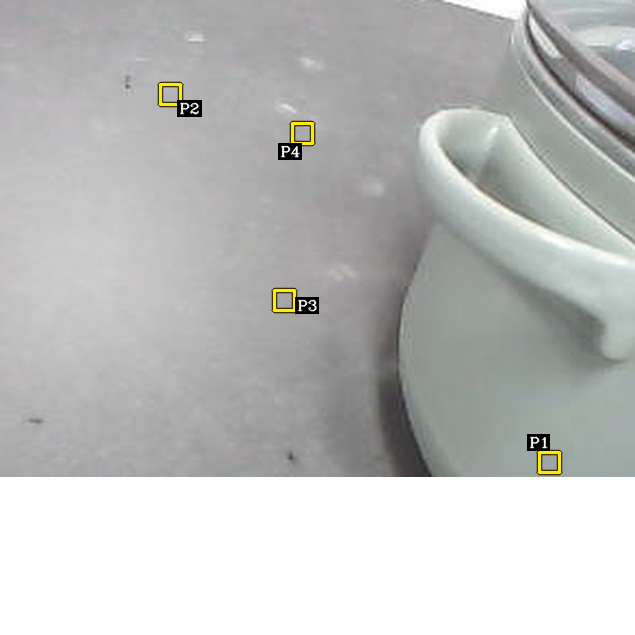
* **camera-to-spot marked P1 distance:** 23 cm
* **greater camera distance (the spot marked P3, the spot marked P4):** the spot marked P4
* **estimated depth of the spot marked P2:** 51 cm
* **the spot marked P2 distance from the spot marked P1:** 33 cm
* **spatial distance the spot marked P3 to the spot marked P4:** 15 cm
